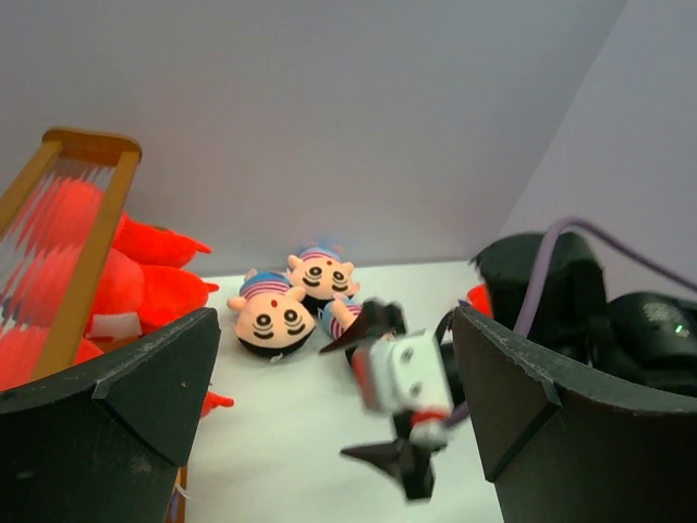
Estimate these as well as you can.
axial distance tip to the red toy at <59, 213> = 0.26 m
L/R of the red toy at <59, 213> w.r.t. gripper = left
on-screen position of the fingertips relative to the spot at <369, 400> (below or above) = above
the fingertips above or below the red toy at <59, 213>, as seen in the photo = below
